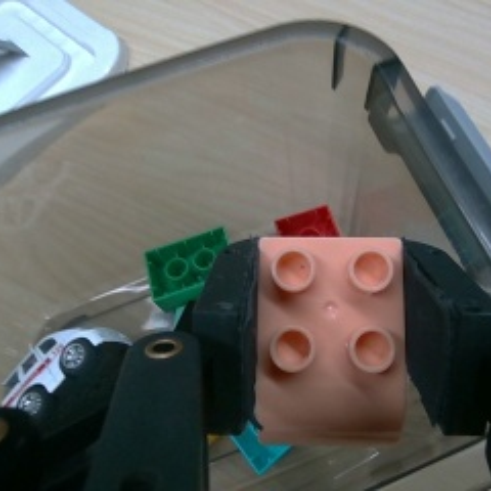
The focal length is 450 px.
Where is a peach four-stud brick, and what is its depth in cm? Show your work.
Position in the image: (328, 338)
Edges: (330, 238), (330, 442)
Span in pixels = 442 - 238 = 204 px
Actual span: about 4.5 cm
Depth = focal length * actual span / span in pixels = 450 * 4.5 / 204 = 9.9 cm
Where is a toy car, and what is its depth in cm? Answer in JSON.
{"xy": [54, 367], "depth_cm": 20.9}
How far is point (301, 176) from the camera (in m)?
0.245
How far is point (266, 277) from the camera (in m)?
0.104
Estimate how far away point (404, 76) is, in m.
0.156
